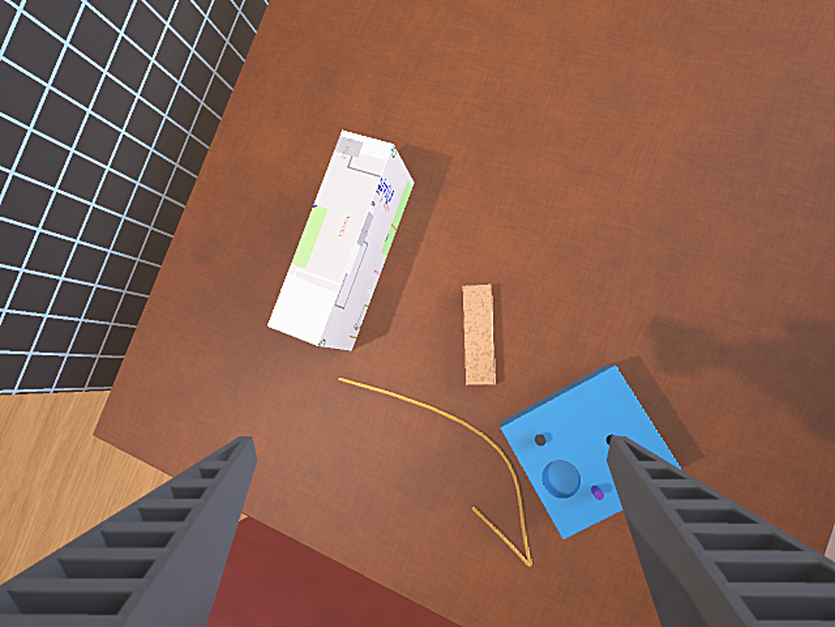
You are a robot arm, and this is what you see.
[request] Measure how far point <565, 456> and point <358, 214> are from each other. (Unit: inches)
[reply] About 10 in
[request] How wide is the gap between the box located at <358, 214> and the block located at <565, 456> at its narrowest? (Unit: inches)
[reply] About 6 in
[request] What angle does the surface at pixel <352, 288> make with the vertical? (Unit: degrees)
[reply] About 0 deg
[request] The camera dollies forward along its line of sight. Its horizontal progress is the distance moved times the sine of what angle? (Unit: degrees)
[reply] About 13 deg
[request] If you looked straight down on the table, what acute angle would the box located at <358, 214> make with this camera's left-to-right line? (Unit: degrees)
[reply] About 69 deg
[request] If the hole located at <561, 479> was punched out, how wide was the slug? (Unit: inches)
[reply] About 1 in
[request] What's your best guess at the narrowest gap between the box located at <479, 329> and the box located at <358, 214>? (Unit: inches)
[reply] About 3 in
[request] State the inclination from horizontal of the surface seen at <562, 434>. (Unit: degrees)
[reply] About 0 deg
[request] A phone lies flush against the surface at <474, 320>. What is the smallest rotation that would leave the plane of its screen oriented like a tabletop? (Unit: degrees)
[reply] About 0 deg
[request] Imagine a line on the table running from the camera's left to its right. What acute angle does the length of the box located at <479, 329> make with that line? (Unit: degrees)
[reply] About 89 deg
